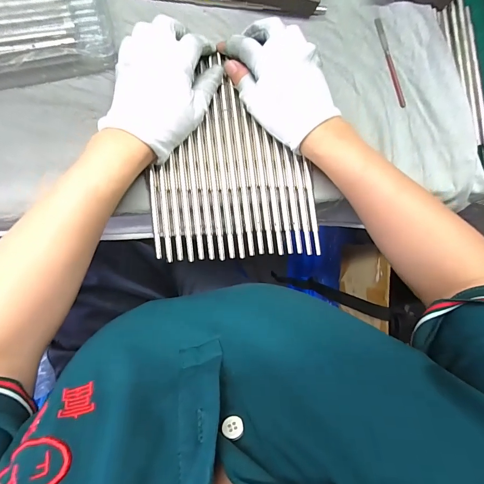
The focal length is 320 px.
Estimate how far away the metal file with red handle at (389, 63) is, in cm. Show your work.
Opposite edges: (376, 18), (404, 108)
Real size ≈ 10.9 cm
Apparent size = √((404 − 376)² + (108 − 18)²) = 94 px
Depth = focal length × real size / apparent size = 320 × 10.9 / 94 = 37.1 cm
